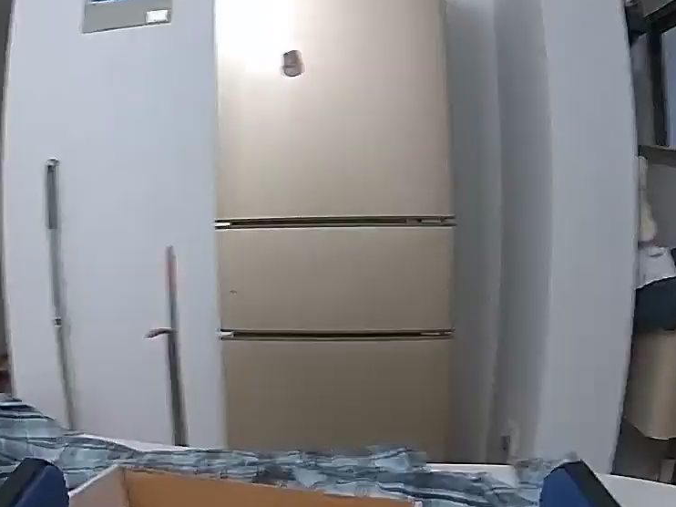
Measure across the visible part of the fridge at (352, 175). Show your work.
True span ≈ 51.1 cm
Edges: (217, 177), (449, 174)
Span in the image = √((449 − 217)² + (177 − 174)²) = 232 px
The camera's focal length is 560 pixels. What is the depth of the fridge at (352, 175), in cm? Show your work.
Depth = focal length × true span / span in the image = 560 × 51.1 / 232 = 123.3 cm
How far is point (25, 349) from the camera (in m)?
1.859
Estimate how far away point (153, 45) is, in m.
1.677
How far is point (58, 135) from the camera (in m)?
1.747
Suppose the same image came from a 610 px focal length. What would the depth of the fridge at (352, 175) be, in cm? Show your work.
Depth = focal length × true span / span in the image = 610 × 51.1 / 232 = 134.4 cm
